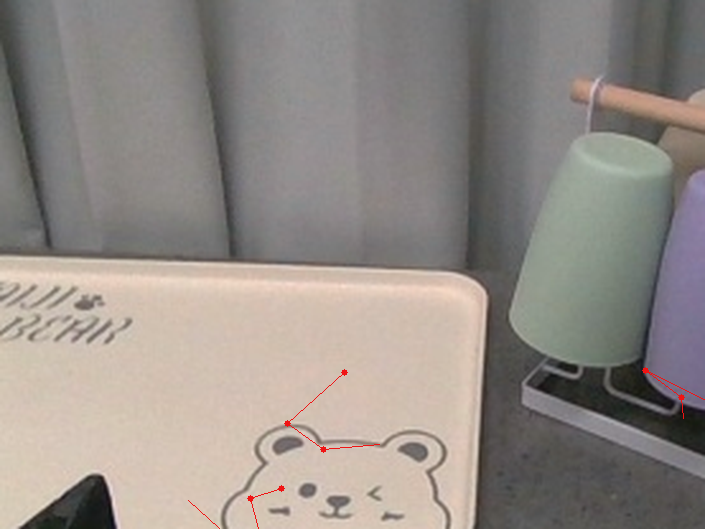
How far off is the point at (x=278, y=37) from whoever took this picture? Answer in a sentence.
The depth is 26.7 in.
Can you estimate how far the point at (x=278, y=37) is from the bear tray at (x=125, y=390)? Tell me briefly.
9.8 in or so.
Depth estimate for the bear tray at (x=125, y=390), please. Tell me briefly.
About 24.7 in from the camera.
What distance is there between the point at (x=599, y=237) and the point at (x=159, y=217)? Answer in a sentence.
That's roughly 14.6 in.
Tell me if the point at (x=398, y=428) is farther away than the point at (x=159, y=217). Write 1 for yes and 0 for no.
0
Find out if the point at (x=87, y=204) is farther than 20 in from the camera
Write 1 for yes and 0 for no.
1
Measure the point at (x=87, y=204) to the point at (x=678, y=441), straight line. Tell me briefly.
18.1 in
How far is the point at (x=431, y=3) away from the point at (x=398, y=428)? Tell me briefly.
Approximately 10.7 in.
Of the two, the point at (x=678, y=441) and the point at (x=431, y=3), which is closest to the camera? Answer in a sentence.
The point at (x=678, y=441) sits closer.
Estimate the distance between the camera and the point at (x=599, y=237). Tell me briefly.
Depth: 19.8 in.
